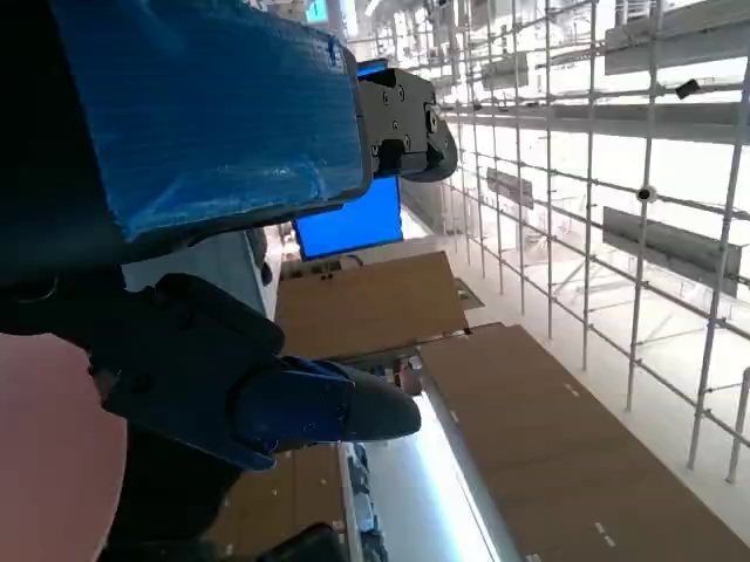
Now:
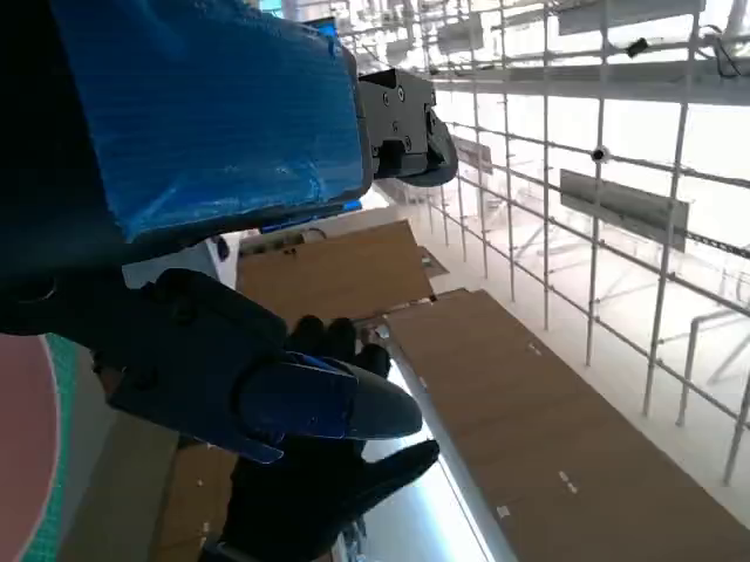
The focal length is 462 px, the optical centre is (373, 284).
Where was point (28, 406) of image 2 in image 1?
[103, 423]
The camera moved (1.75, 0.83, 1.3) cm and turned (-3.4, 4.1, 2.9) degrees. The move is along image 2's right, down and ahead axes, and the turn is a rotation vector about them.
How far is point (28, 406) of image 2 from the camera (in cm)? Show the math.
Same point in image 1: (103, 423)
Lens distortion: small
With the camera's turn undone = (103, 423) rotated by (3.4, -4.1, -2.9) degrees = (69, 414)
Disparity in x = 69 - 28 = 41 px
Pixels from centre = 69 - 373 = -304 px
Depth = (focal length * move right - pixels from centre * move ahead) / disparity = (462 * 1.75 - (-304) * 1.3) / 41 = (808.5 - (-395.2)) / 41 = 1203.7 / 41 = 29.4 cm
